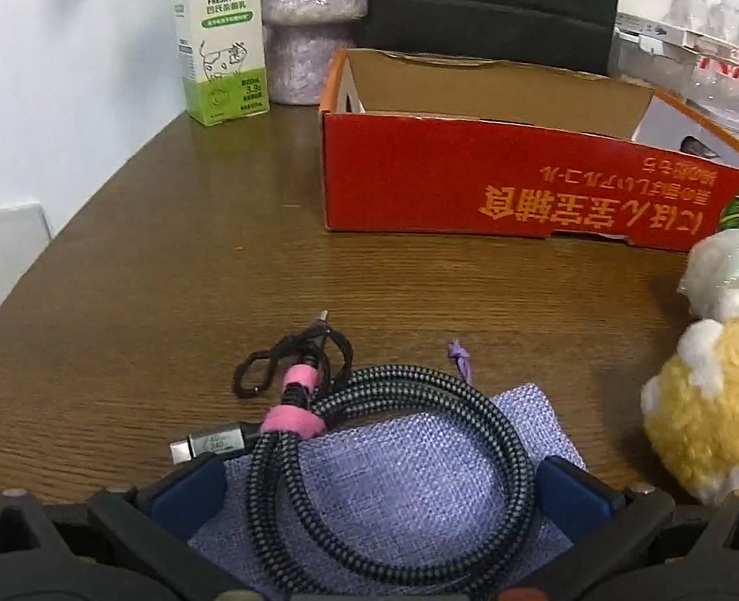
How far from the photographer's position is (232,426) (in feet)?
0.540

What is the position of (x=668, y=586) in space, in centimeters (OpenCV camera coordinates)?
(4.4, 4.1, 5.2)

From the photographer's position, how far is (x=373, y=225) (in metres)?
0.271

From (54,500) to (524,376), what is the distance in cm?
19.3

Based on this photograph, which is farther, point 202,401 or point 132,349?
point 132,349

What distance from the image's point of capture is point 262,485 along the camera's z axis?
0.135m

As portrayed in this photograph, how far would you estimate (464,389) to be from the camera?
6.40 inches

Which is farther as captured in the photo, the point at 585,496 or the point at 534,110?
the point at 534,110

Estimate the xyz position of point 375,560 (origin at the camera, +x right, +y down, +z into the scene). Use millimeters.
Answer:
(1, 75, 127)

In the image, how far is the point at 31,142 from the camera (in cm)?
60.8

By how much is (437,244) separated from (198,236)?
5.51 inches

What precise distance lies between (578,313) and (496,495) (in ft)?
0.386

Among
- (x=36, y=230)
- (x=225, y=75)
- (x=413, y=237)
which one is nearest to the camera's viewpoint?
(x=413, y=237)

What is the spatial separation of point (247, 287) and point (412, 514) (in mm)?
143

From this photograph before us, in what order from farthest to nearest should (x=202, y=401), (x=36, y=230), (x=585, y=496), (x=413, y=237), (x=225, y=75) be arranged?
(x=36, y=230) → (x=225, y=75) → (x=413, y=237) → (x=202, y=401) → (x=585, y=496)

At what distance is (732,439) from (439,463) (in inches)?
3.84

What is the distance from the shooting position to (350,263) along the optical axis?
253 mm

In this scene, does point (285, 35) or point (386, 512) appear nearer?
point (386, 512)

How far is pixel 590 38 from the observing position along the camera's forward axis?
417 millimetres

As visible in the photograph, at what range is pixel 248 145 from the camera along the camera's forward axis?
397 millimetres

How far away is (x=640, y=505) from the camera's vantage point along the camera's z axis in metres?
0.082

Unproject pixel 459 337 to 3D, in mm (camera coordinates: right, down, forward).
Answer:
(40, 16, 210)

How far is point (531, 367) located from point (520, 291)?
2.09 inches
